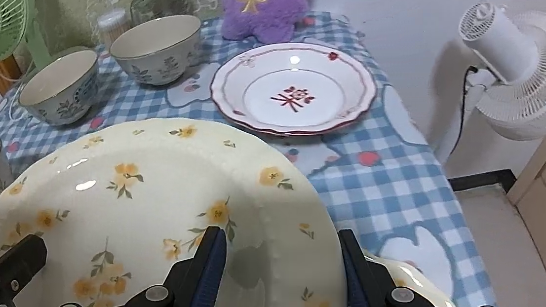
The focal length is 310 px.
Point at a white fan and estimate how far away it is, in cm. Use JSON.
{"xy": [528, 88], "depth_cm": 40.7}
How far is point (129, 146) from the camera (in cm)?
16.3
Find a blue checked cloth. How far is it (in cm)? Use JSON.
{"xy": [378, 177], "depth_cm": 26.5}
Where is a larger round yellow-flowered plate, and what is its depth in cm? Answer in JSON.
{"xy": [120, 204], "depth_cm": 15.4}
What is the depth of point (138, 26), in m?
0.380
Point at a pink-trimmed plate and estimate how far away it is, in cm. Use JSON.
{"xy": [285, 88], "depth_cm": 35.5}
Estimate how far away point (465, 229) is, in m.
0.224
